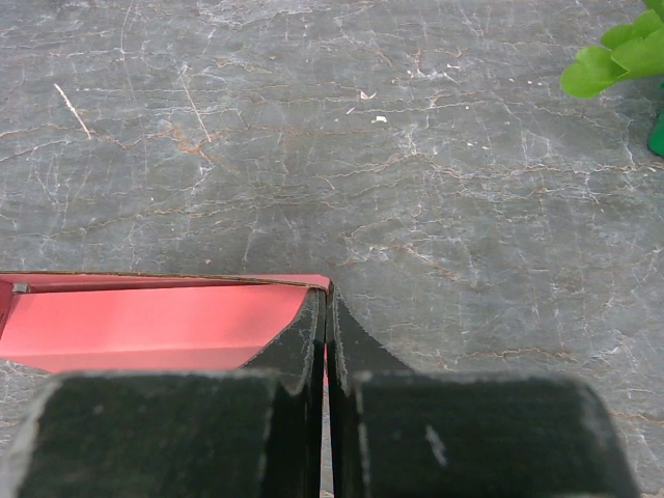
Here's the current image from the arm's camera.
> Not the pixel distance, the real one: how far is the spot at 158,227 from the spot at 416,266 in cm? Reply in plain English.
I'd say 16.5 cm.
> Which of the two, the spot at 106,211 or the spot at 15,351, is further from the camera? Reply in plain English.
I'd go with the spot at 106,211.
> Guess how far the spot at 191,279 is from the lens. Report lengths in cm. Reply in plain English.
Roughly 15.6 cm.
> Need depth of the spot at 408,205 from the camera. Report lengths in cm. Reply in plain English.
It's roughly 26.1 cm from the lens.
